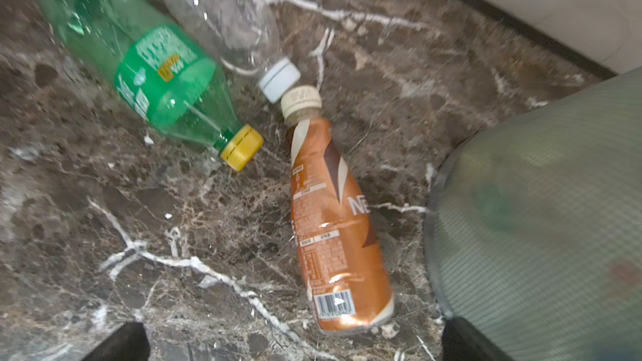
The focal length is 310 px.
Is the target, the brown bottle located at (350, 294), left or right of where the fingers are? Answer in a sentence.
Relative to my fingers, the brown bottle located at (350, 294) is on my right.

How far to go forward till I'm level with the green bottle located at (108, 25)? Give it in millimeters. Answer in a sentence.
The forward offset of the green bottle located at (108, 25) from the gripper's fingertips along the gripper's axis is 141 millimeters.

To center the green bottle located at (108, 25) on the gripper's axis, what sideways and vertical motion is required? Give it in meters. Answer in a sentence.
Aligning the claw with the green bottle located at (108, 25) in the gripper's own frame takes 0.11 meters left and 0.07 meters up.

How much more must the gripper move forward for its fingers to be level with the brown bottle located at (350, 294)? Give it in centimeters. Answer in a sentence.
Projected onto the approach axis, the distance from the fingertips to the brown bottle located at (350, 294) comes to 7 centimeters.

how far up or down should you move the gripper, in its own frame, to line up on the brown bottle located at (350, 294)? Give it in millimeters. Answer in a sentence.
The up/down offset of the brown bottle located at (350, 294) from the tool axis, in the gripper's frame, is 66 millimeters down.

